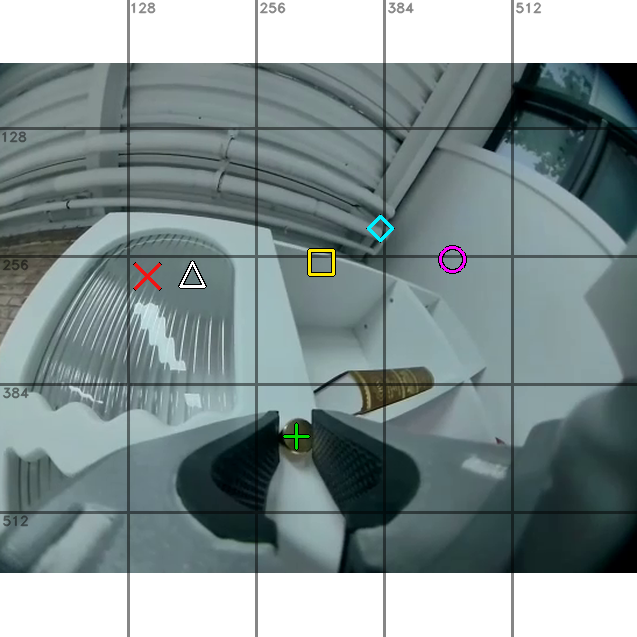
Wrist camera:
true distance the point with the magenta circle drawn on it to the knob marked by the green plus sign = 1.200 metres
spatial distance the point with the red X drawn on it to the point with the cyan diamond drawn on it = 1.233 metres
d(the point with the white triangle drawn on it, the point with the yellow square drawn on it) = 0.274 metres
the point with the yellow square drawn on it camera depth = 0.385 metres
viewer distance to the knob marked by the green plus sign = 0.102 metres
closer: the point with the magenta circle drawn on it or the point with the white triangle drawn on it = the point with the white triangle drawn on it
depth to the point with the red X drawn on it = 0.137 metres
